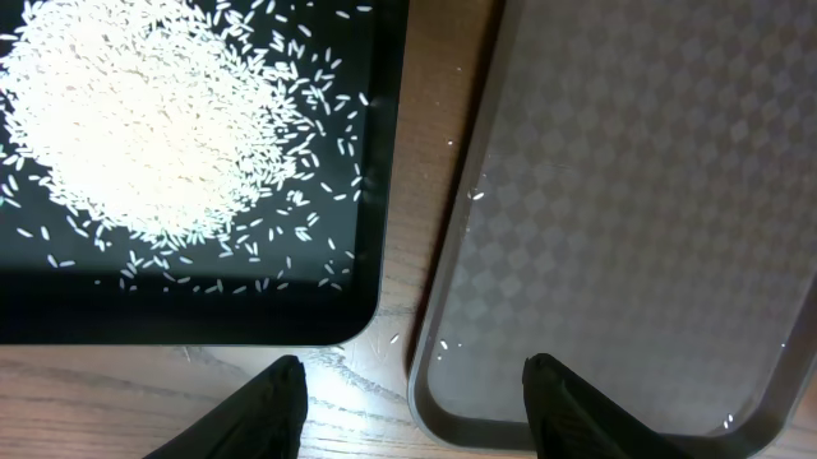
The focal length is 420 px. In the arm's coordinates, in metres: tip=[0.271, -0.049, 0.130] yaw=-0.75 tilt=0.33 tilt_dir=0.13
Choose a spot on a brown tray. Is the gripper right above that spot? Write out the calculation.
Brown tray: pixel (626, 217)
Where the gripper would land: (355, 241)
Offset right in the picture ≈ 0.167 m
Offset up in the picture ≈ 0.010 m
Picture right, in the arm's axes = (cos(yaw), sin(yaw)) = (cos(-0.75), sin(-0.75)) = (0.732, -0.682)
Picture up, in the arm's axes = (-sin(yaw), cos(yaw)) = (0.682, 0.732)
Move = offset right × picture right + offset up × picture up = 0.167 × (0.732, -0.682) + 0.010 × (0.682, 0.732) = (0.129, -0.107) m
Goal = tip + move = (0.271, -0.049) + (0.129, -0.107) = (0.400, -0.156) m
Distance to move = √(0.129² + (-0.107)²) = 0.168 m
Lined up (within 0.02 m)? 0.168 ≥ 0.02, so no
